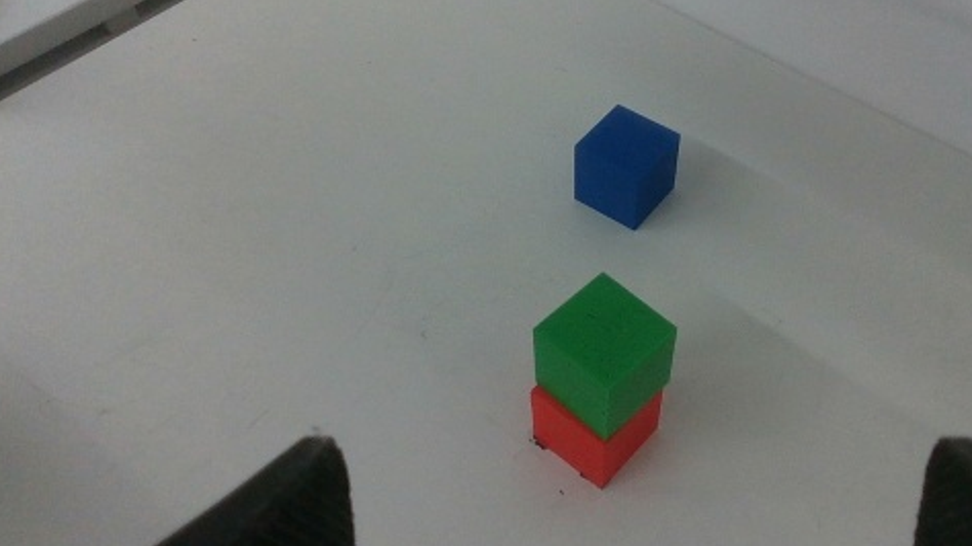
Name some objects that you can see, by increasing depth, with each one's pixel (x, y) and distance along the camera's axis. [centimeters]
green cube: [603, 354]; 43.0 cm
red cube: [556, 430]; 49.0 cm
blue cube: [626, 165]; 57.4 cm

